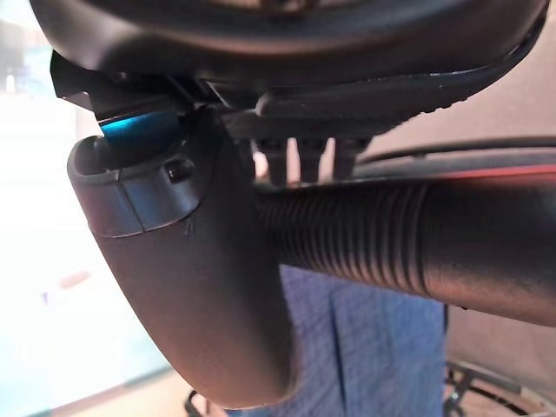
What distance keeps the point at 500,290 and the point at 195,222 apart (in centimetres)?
7.7

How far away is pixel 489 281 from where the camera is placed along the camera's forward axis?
6.6 cm

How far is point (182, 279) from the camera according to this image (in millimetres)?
67

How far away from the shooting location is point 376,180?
0.281 feet

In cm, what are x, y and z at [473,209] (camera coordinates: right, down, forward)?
(5.0, -0.2, 6.7)

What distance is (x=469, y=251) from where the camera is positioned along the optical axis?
6.7cm

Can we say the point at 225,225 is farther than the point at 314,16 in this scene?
Yes

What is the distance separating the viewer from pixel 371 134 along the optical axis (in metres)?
0.086

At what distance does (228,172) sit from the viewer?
0.216 ft

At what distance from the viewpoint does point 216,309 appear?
0.072 meters

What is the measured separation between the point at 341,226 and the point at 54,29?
7.9 cm

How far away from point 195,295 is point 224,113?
5.1cm

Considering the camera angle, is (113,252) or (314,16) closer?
(314,16)

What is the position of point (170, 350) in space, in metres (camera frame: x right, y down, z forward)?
(-0.032, 0.040, 0.079)

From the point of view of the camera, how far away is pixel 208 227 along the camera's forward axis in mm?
63

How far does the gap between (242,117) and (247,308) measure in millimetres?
58

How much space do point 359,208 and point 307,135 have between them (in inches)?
1.18

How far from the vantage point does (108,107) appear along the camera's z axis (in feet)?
0.173

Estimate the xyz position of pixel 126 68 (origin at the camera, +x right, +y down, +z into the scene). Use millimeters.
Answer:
(-27, -27, 47)

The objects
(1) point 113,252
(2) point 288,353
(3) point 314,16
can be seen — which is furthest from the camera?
(2) point 288,353

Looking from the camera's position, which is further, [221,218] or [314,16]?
[221,218]

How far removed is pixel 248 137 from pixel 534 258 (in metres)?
0.087

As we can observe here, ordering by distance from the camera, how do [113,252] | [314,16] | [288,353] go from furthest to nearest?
[288,353] > [113,252] > [314,16]
